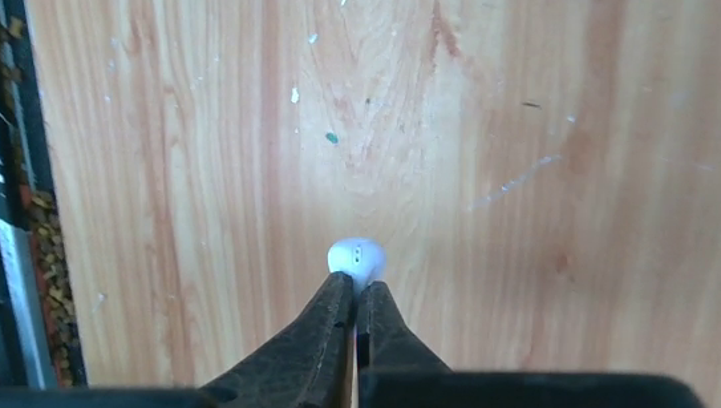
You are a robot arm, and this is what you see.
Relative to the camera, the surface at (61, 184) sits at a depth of 30.7 centimeters.
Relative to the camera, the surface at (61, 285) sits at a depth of 34.8 centimeters.
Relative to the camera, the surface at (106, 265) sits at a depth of 31.4 centimeters.
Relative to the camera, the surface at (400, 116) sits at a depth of 25.1 centimeters.
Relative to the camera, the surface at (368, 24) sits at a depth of 24.4 centimeters.
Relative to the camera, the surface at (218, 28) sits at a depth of 26.2 centimeters.
